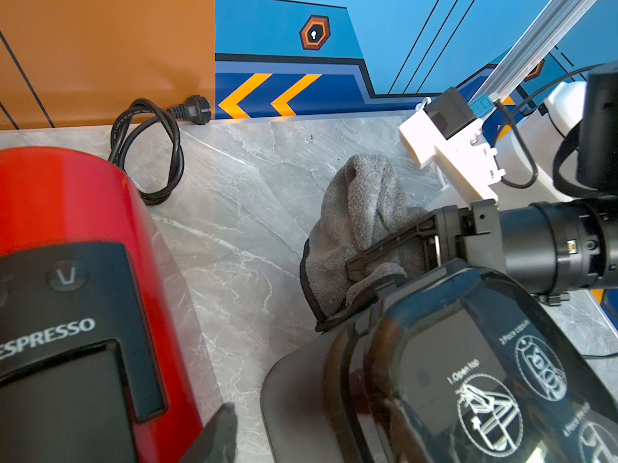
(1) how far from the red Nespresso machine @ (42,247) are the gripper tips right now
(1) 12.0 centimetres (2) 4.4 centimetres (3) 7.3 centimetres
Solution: (1)
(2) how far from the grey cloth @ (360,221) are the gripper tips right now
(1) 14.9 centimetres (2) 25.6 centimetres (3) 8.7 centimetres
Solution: (1)
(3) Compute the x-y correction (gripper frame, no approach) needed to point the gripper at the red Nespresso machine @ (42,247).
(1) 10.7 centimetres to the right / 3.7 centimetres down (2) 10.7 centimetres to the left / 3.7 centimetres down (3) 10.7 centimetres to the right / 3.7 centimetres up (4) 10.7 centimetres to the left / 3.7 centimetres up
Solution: (4)
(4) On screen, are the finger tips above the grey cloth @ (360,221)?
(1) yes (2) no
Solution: (2)
